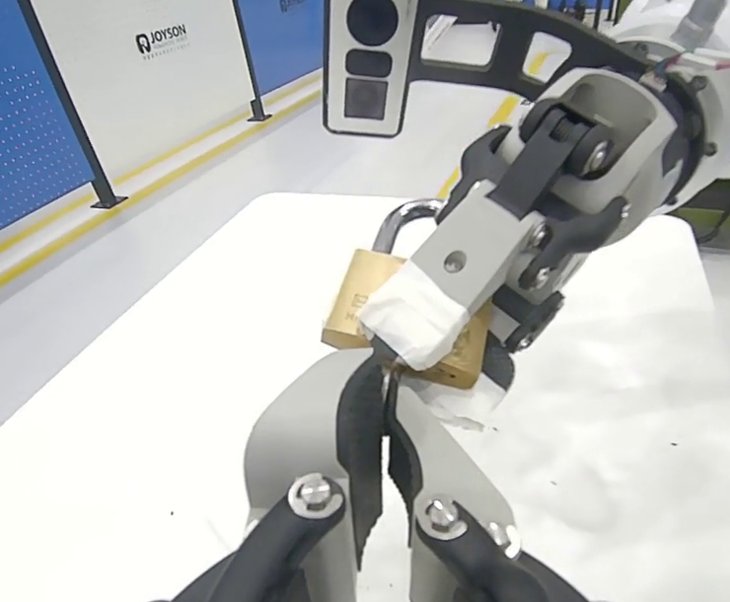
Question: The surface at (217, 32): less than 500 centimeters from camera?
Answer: Yes.

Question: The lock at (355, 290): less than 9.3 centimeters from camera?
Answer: No.

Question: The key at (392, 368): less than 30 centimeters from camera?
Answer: Yes.

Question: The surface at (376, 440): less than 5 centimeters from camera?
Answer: No.

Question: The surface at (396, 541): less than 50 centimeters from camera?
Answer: Yes.

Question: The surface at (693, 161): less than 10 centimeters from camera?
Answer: No.

